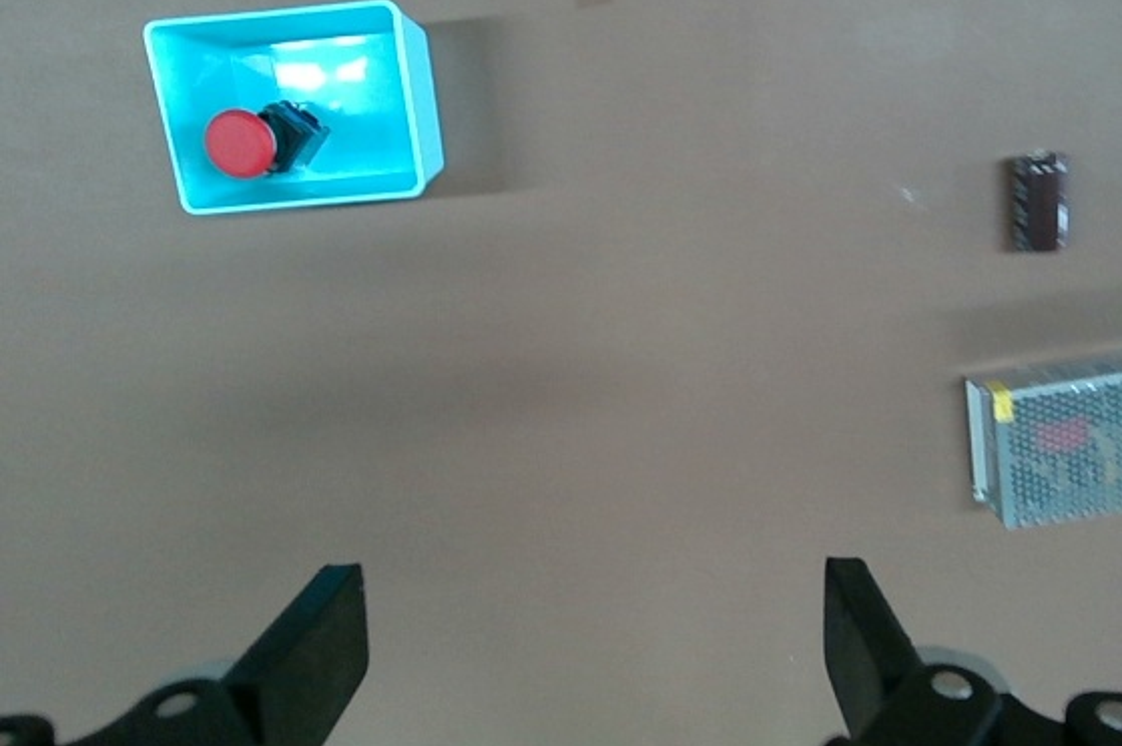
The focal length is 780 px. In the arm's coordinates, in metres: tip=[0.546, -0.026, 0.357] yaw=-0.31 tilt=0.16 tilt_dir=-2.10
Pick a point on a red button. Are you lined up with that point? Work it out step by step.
Red button: at (237, 137)
Where the gripper would land: (651, 245)
Error right in the picture ≈ -0.225 m
Error up in the picture ≈ 0.081 m
Picture right, in the arm's axes = (cos(yaw), sin(yaw)) = (cos(-0.31), sin(-0.31)) = (0.952, -0.305)
Picture up, in the arm's axes = (-sin(yaw), cos(yaw)) = (0.305, 0.952)
Move = error right * picture right + error up * picture up = -0.225 * (0.952, -0.305) + 0.081 * (0.305, 0.952) = (-0.189, 0.146) m
Goal = tip + move = (0.546, -0.026) + (-0.189, 0.146) = (0.357, 0.120) m
Distance to move = sqrt((-0.189)^2 + 0.146^2) = 0.239 m
Lined up (within 0.02 m)? 0.239 >= 0.02, so no
